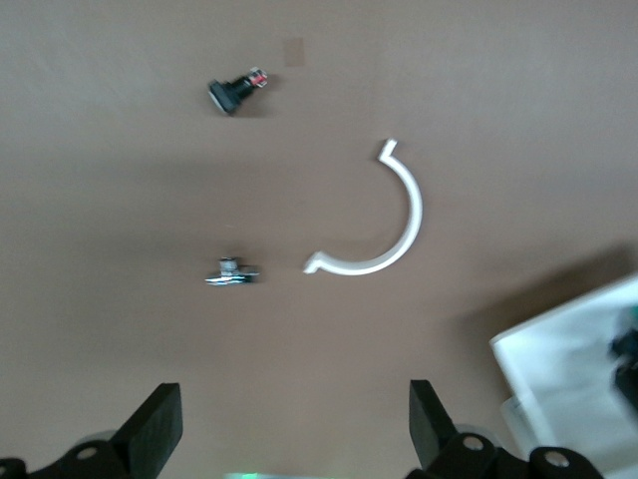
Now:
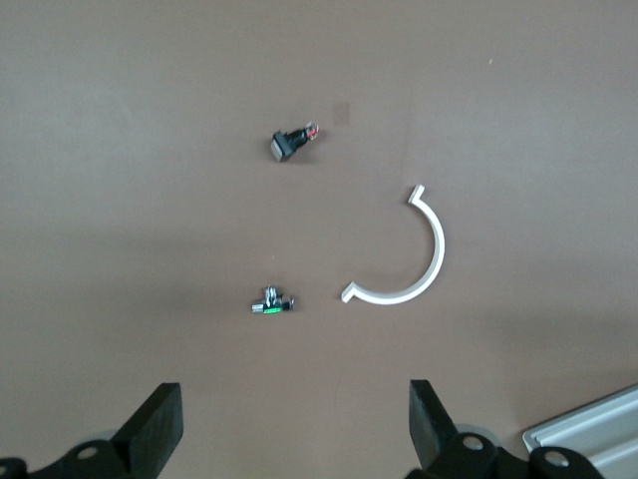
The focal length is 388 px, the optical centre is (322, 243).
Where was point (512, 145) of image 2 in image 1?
[505, 83]
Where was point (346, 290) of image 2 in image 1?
[312, 260]
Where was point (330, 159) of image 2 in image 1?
[284, 110]
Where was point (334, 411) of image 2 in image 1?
[307, 382]
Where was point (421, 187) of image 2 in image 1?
[392, 141]
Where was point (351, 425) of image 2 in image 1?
[325, 395]
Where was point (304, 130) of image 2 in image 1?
[248, 77]
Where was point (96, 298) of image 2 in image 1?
[45, 275]
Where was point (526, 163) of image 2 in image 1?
[521, 105]
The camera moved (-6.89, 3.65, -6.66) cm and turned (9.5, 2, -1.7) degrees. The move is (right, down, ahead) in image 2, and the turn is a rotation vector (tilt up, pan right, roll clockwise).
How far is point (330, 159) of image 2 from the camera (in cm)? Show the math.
In image 1: (284, 110)
Lens distortion: small
With the camera's turn undone = (284, 110) rotated by (-9.5, -2, 1.7) degrees = (275, 177)
Parallax in x = 275 - 330 = -55 px
Pixels from centre = 275 - 322 = -47 px
Depth = (focal length * move right - pixels from centre * move ahead) / parallax = (388 * (-6.89) - (-47) * (-6.66)) / (-55) = (-2673.32 - 313.02) / (-55) = -2986.34 / (-55) = 54.3 cm
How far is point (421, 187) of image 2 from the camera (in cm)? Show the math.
In image 1: (392, 141)
Lens distortion: small
With the camera's turn undone = (392, 141) rotated by (-9.5, -2, 1.7) degrees = (378, 210)
Parallax in x = 378 - 421 = -43 px
Pixels from centre = 378 - 322 = 56 px
Depth = (focal length * move right - pixels from centre * move ahead) / parallax = (388 * (-6.89) - 56 * (-6.66)) / (-43) = (-2673.32 - (-372.96)) / (-43) = -2300.36 / (-43) = 53.5 cm
